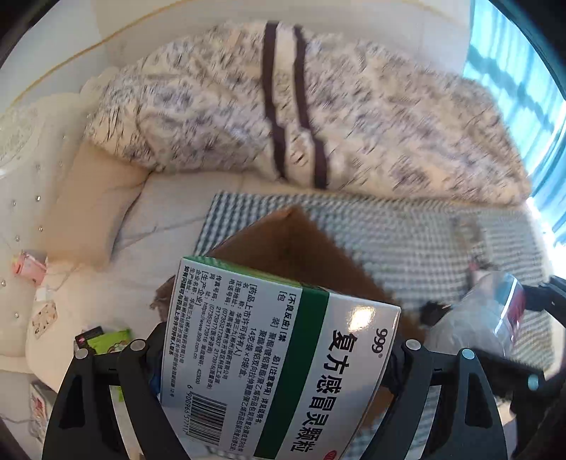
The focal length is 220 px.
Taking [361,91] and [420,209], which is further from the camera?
[361,91]

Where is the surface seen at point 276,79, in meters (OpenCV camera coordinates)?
(0.000, -0.447, 0.483)

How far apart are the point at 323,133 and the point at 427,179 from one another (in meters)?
0.274

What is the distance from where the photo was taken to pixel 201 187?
0.527 meters

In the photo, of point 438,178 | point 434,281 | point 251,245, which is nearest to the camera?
point 251,245

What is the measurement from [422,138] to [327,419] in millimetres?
621

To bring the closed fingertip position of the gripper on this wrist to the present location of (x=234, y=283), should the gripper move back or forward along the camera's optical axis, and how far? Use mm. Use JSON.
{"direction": "back", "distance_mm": 68}

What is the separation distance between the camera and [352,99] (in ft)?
1.623

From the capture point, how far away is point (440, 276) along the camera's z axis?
0.351m

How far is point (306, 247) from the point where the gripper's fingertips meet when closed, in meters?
0.195

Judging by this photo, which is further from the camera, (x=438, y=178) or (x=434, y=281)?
(x=438, y=178)

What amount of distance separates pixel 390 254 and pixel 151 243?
524 millimetres

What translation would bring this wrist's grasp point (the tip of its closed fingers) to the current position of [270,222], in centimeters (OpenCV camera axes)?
(-0.6, -5.8, 14.5)

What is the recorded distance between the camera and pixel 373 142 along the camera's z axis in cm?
44.3

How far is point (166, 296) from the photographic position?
0.765 feet

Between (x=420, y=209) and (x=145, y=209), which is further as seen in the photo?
(x=145, y=209)

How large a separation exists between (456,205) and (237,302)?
0.612 meters

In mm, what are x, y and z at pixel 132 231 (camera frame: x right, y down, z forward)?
(-376, -25, 478)

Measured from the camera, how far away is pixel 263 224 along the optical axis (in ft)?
0.886

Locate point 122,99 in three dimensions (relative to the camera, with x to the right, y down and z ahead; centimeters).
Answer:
(-42.4, -39.1, 39.0)

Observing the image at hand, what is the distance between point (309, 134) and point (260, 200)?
0.184m

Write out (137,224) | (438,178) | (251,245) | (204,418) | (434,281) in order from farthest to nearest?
1. (137,224)
2. (438,178)
3. (434,281)
4. (251,245)
5. (204,418)

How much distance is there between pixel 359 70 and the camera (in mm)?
467

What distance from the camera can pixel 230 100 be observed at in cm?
50.8

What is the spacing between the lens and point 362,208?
44.3cm

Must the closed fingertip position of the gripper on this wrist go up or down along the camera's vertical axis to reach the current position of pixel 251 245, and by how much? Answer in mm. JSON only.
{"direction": "up", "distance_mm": 28}

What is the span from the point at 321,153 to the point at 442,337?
0.444m
